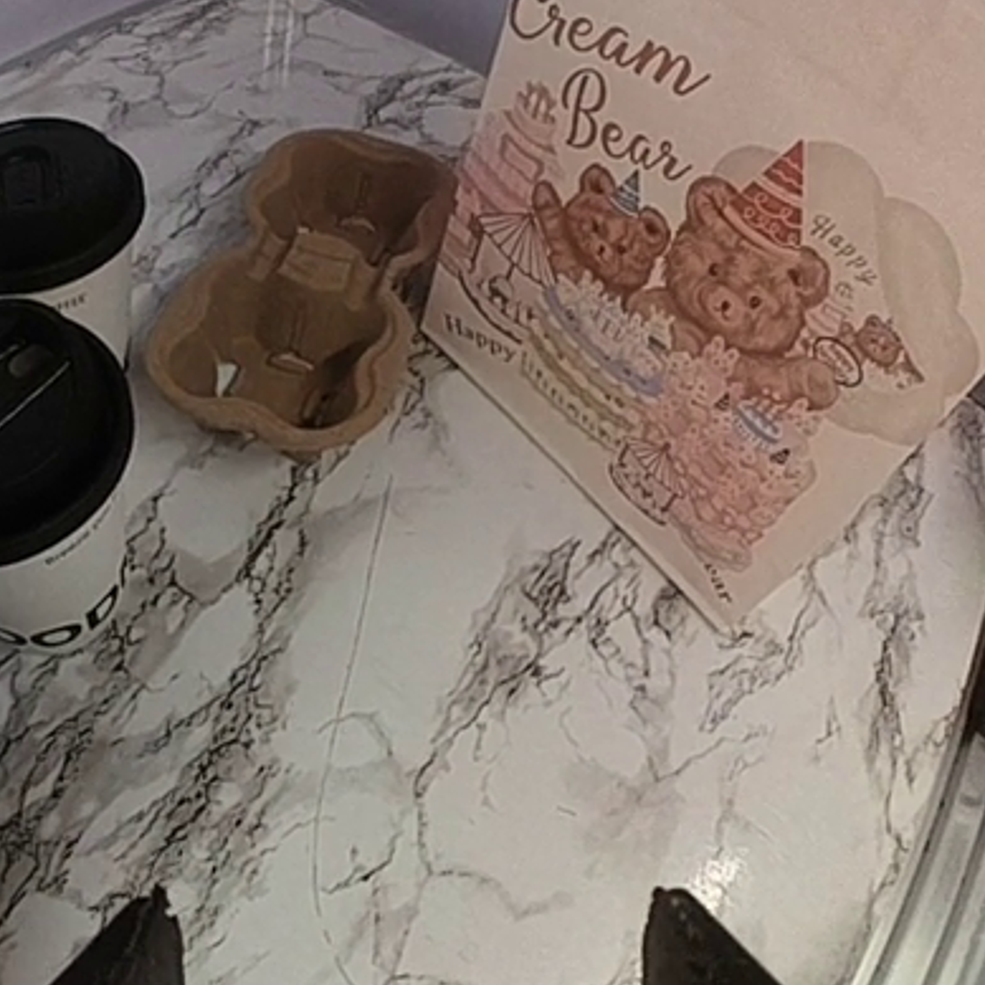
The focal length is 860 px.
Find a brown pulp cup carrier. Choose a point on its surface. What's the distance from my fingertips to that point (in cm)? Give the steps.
Where the fingertips would meet: pixel (411, 940), depth ≈ 9.3 cm
Brown pulp cup carrier: pixel (282, 340), depth ≈ 39.3 cm
Forward = object depth - fingertip depth = 39.3 - 9.3 = 30.0 cm
Right of the fingertips ≈ -5.8 cm
Down from the fingertips ≈ -12.6 cm
Straight-line distance = √(forward² + right² + down²) = √(30.0² + (-5.8)² + (-12.6)²) = 33.1 cm
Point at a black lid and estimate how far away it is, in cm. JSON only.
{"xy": [29, 201], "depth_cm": 26.7}
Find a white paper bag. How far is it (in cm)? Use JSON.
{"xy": [788, 160], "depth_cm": 23.2}
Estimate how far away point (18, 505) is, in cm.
21.1
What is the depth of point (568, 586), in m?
0.361
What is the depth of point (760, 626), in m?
0.367
